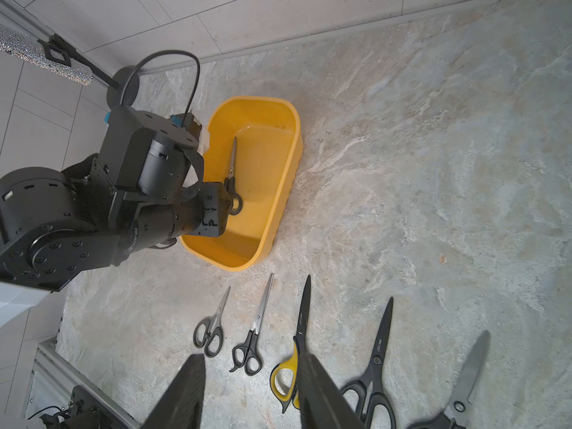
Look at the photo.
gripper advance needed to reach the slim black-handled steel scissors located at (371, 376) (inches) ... 5
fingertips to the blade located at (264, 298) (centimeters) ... 31
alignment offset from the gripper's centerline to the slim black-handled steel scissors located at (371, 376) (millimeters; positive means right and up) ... (+155, -210)
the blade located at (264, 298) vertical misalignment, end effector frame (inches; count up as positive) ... -7
